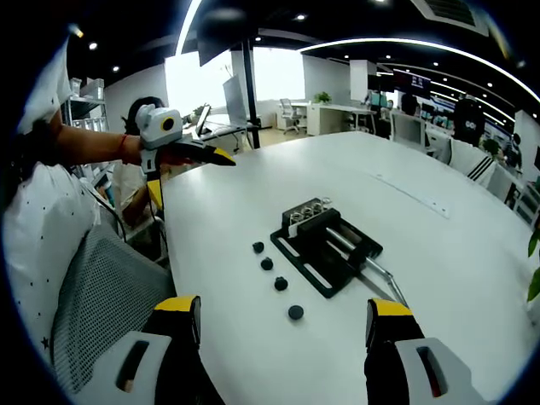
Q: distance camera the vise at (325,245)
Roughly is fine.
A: 0.26 meters
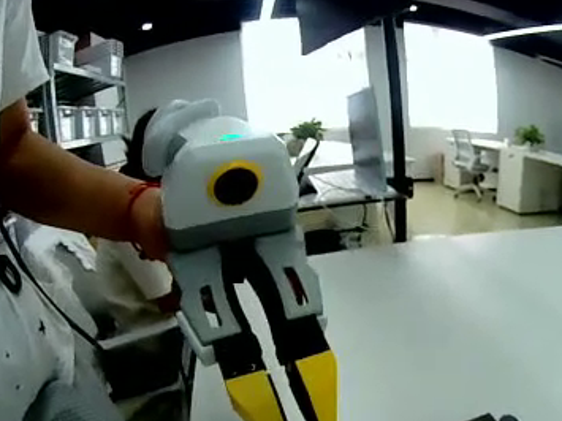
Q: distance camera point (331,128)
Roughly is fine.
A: 4.45 meters
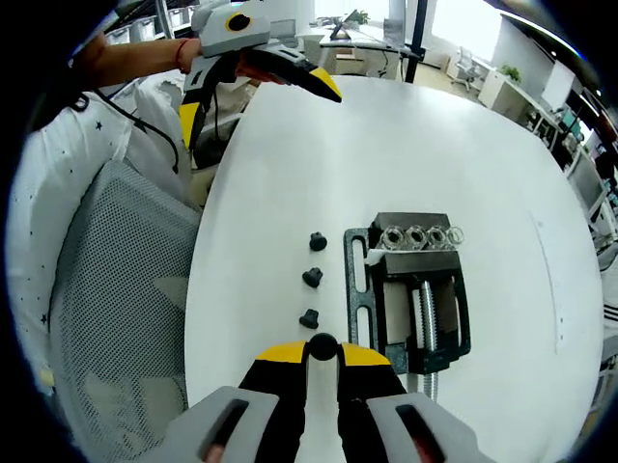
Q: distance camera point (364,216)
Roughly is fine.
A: 0.23 meters
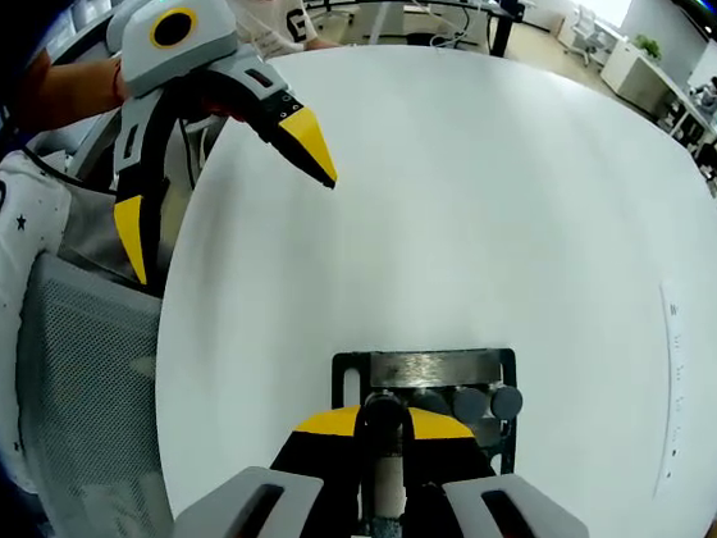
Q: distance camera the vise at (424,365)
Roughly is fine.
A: 0.15 meters
